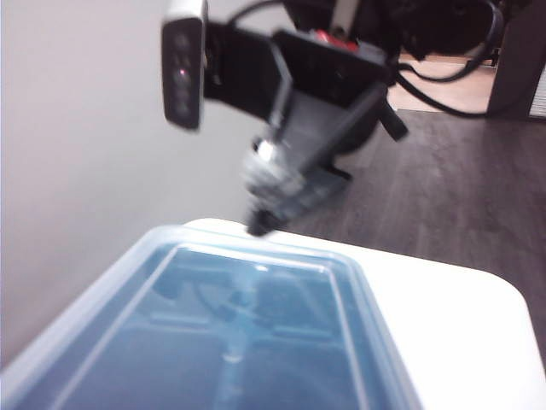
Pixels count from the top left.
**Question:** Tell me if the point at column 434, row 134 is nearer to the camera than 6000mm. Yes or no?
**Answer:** yes

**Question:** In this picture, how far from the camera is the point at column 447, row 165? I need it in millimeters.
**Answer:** 2268

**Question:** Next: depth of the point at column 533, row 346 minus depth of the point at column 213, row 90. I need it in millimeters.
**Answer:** 142

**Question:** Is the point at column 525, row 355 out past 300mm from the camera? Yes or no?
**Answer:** yes

